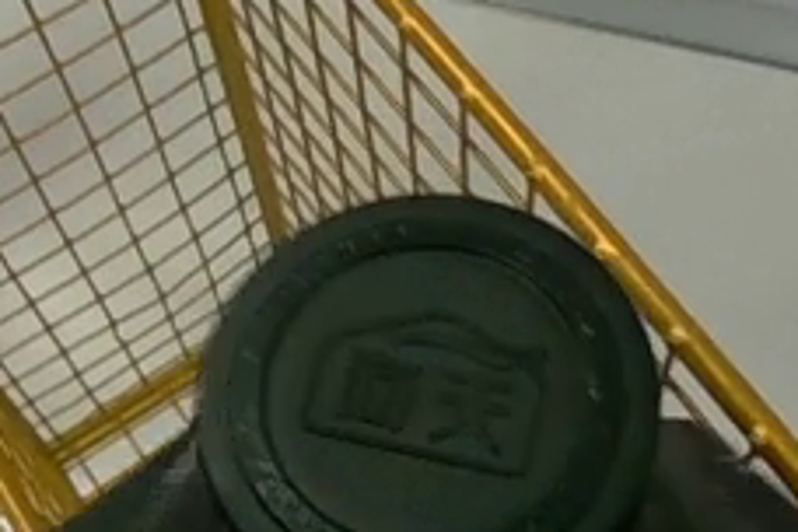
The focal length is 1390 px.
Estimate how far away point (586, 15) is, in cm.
46.6
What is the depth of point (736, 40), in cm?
45.9
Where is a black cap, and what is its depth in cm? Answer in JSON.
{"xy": [428, 397], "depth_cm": 9.9}
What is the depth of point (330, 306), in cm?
10.2
